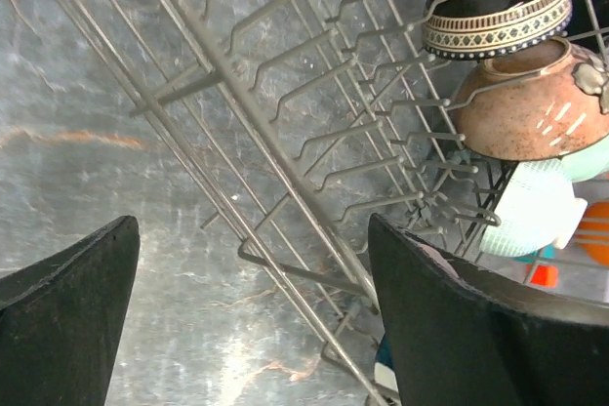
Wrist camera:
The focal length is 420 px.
**What's the remaining forward stroke to the bowl at <505, 16>, in centimetres?**
19.8 cm

**What's the horizontal offset of the bowl at <505, 16> from the tool tip in this view, in centimetres?**
right by 18.2 cm

